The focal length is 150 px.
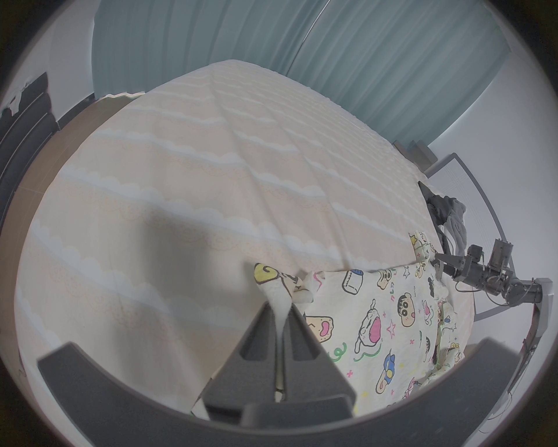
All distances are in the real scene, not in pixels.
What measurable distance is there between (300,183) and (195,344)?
0.654 feet

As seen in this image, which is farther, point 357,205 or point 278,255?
point 357,205

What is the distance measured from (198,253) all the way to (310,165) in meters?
0.20

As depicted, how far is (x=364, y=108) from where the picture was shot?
0.95 m

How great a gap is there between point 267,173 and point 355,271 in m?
0.15

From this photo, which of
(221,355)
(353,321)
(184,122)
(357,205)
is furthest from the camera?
(357,205)

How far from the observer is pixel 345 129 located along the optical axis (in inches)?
18.43

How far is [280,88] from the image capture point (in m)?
0.43

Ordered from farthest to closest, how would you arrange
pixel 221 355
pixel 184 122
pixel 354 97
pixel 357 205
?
pixel 354 97 > pixel 357 205 > pixel 184 122 > pixel 221 355

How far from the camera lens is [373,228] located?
8.81 inches

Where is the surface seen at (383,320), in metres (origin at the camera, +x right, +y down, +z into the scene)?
(0.125, 0.116, 0.137)

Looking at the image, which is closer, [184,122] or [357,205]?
[184,122]

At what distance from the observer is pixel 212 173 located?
5.84 inches

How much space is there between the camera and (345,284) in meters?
0.13

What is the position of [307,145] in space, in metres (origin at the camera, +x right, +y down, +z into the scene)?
(0.055, -0.147, 0.263)

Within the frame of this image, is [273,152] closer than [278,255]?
No

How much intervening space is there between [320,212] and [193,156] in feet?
0.55

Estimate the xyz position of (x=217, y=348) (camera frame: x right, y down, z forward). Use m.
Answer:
(-0.043, 0.087, 0.081)

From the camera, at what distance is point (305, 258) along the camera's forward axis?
14.3 centimetres

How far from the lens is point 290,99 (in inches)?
15.38

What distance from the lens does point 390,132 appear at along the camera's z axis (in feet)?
3.72

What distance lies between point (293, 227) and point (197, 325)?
0.12 meters

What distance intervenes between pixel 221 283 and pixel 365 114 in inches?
60.29
